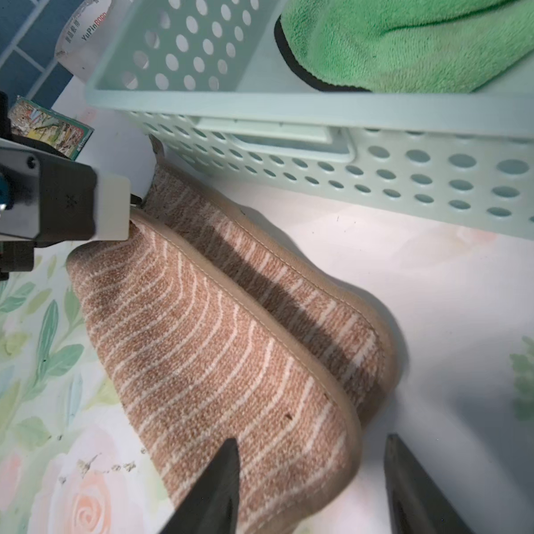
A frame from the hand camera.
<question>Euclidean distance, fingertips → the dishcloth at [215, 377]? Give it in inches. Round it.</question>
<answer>approximately 3 inches</answer>
